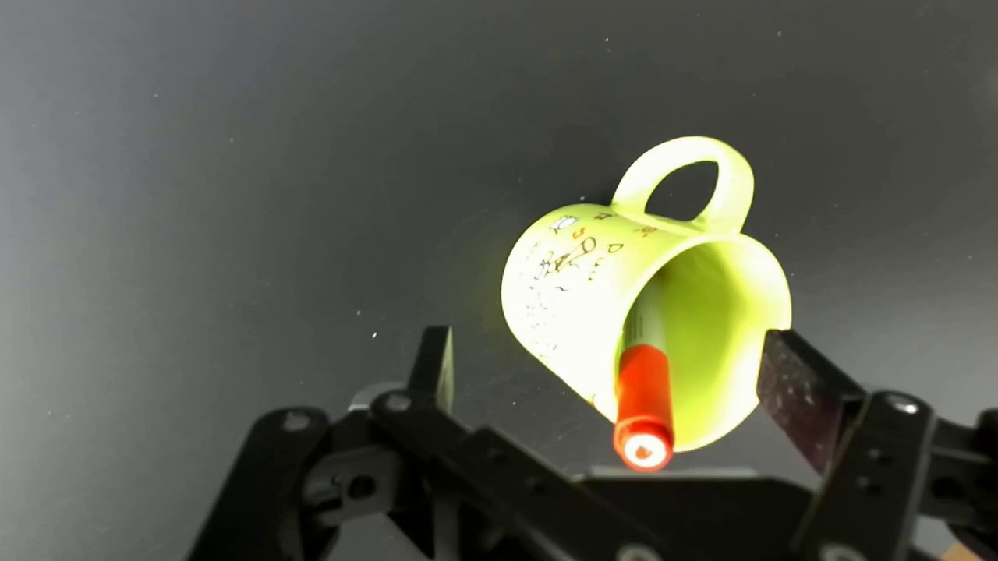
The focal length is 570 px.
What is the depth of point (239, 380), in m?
0.246
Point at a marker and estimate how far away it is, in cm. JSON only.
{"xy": [642, 429], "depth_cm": 17.4}
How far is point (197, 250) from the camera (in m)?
0.227
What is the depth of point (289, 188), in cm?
23.5
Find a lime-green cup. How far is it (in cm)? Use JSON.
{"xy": [590, 252], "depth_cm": 22.7}
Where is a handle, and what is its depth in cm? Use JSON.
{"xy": [726, 209], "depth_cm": 22.4}
